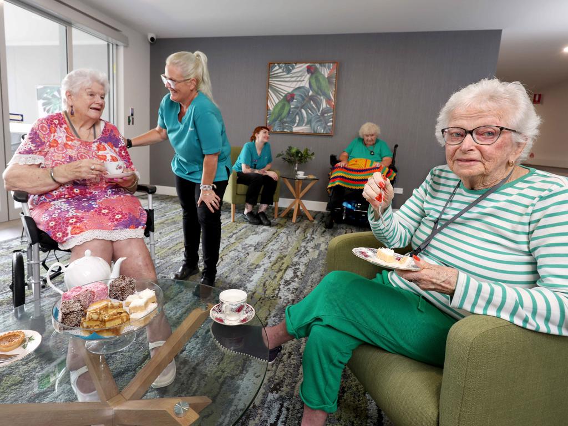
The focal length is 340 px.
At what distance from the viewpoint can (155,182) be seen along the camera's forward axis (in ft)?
18.6

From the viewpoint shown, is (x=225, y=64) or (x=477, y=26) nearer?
(x=477, y=26)

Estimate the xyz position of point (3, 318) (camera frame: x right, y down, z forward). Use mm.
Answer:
(-801, 301, 966)

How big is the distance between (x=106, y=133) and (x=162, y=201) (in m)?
3.35

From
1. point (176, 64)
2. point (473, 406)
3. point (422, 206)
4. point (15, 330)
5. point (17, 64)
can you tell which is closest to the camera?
point (473, 406)

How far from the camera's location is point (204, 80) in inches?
74.7

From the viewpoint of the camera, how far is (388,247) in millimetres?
1244

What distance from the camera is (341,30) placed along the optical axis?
4.47 m

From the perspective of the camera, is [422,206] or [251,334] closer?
[251,334]

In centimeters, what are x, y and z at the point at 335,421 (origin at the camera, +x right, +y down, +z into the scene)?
(18, 73, 119)

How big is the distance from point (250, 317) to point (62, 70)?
14.7 feet

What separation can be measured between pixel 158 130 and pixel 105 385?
5.50ft

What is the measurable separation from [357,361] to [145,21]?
5.08 metres

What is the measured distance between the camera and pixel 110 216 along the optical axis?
156 cm

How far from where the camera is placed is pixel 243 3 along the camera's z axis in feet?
12.2

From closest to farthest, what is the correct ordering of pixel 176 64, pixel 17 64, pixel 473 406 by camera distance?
pixel 473 406 → pixel 176 64 → pixel 17 64

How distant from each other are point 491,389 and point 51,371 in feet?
3.34

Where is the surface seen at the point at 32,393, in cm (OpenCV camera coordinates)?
(-56, 40, 76)

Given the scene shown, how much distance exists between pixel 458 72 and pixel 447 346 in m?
4.63

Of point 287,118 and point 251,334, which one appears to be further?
point 287,118

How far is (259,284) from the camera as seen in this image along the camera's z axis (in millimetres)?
2311

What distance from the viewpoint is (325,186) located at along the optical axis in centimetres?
504

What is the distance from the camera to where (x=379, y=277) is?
48.9 inches
